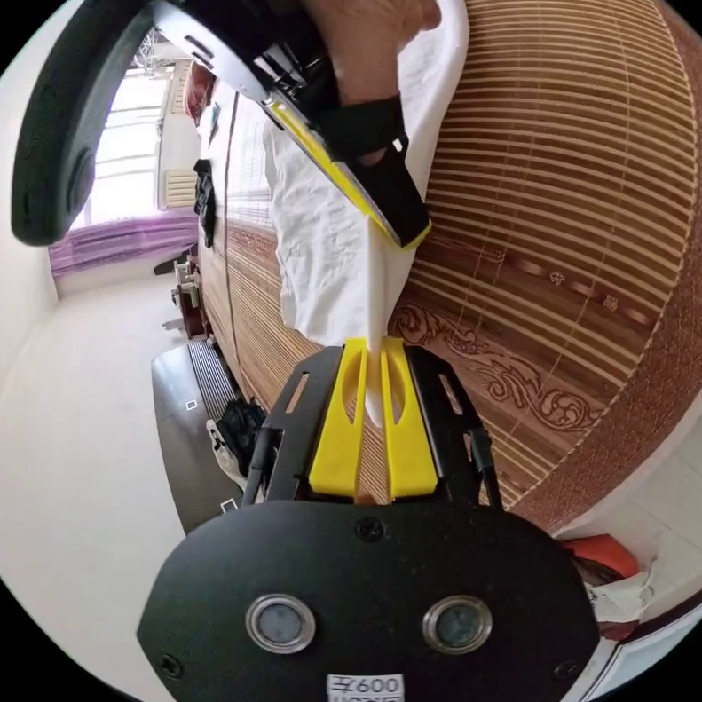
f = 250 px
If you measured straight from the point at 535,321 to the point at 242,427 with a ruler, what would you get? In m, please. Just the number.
1.039
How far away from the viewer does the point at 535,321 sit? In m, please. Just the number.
0.183
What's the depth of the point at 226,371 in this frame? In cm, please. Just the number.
212.8
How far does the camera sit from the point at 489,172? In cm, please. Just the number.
17.0
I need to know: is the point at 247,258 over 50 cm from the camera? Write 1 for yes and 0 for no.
1
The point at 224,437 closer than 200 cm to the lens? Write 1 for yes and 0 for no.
1
